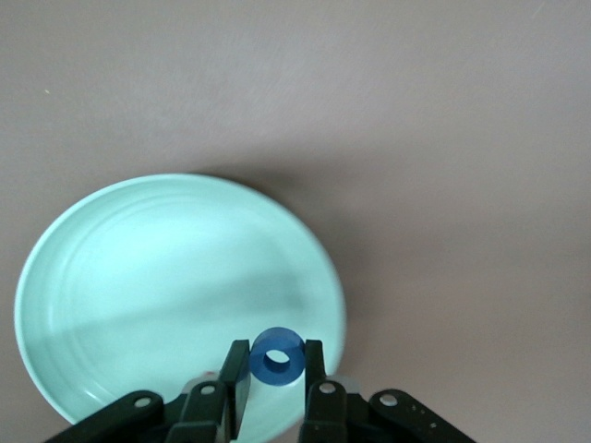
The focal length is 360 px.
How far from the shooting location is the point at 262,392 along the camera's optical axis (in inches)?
10.12

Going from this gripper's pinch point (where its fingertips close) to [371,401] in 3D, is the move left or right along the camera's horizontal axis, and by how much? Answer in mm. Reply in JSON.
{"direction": "right", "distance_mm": 33}

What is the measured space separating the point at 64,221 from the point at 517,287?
0.31 metres

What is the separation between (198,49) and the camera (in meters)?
0.21

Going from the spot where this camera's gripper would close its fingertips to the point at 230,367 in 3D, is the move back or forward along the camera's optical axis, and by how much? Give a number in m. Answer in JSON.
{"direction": "back", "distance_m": 0.030}

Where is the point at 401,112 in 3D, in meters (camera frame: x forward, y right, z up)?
(0.232, 0.067, 0.074)

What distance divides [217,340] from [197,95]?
16.3 centimetres

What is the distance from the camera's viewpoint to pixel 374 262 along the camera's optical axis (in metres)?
0.26

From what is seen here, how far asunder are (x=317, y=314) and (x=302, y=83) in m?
0.15

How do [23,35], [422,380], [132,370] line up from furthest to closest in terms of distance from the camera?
[422,380] > [132,370] > [23,35]

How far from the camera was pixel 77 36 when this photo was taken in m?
0.20

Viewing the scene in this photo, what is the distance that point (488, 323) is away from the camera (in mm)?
277

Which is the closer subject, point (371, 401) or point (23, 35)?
point (371, 401)

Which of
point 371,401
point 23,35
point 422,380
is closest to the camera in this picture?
point 371,401

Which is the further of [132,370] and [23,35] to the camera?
[132,370]

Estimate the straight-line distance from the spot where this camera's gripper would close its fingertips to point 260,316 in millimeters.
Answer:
86

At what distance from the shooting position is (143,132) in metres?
0.22

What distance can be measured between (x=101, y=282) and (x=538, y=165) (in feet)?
1.01

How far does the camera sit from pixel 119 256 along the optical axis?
22.8 cm

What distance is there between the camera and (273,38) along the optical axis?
0.21 m

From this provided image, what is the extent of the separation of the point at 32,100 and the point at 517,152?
0.31m

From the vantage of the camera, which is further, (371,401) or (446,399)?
(446,399)

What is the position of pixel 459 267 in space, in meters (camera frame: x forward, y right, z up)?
(0.263, 0.119, -0.031)

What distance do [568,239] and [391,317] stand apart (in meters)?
0.15

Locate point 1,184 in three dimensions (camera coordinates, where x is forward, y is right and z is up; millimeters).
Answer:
(217, -182, 25)

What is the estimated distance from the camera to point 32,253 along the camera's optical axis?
0.666 feet

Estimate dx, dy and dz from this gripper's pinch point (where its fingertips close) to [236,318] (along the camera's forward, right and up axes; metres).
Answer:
(0.083, -0.032, -0.002)
